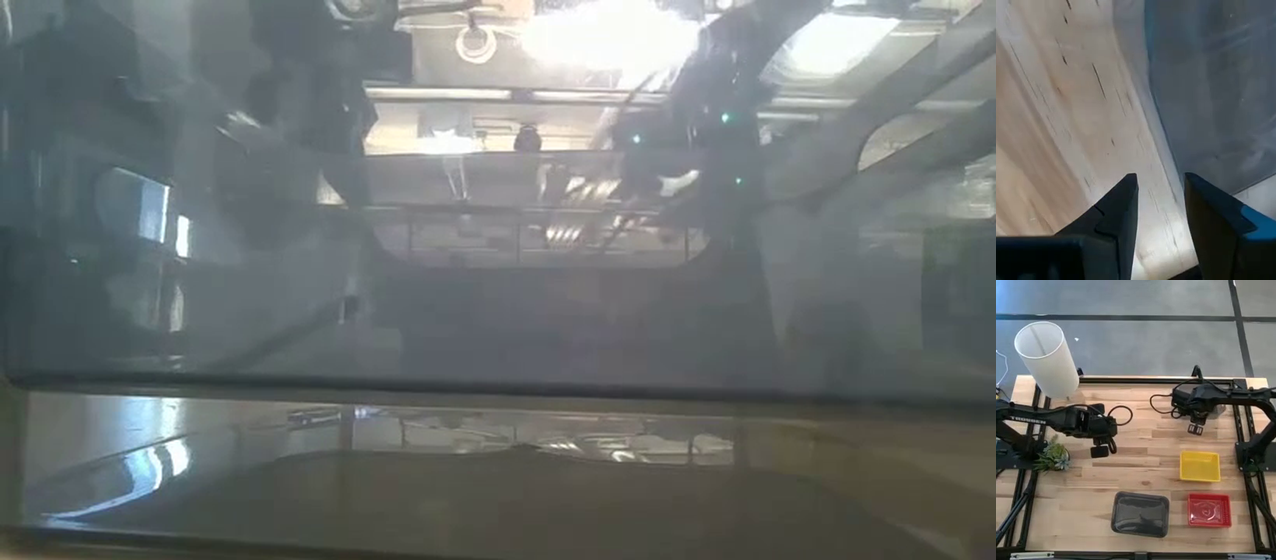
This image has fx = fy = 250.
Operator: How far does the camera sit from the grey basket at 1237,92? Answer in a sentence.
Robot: The estimated depth of the grey basket at 1237,92 from the camera is 0.175 m.
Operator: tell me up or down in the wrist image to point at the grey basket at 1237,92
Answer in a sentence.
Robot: Pointing the TCP at the grey basket at 1237,92 means moving it in the image up.
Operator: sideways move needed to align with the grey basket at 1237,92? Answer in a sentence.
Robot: Relative to the jaws, the side-to-side position of the grey basket at 1237,92 is 0.057 m to the right.
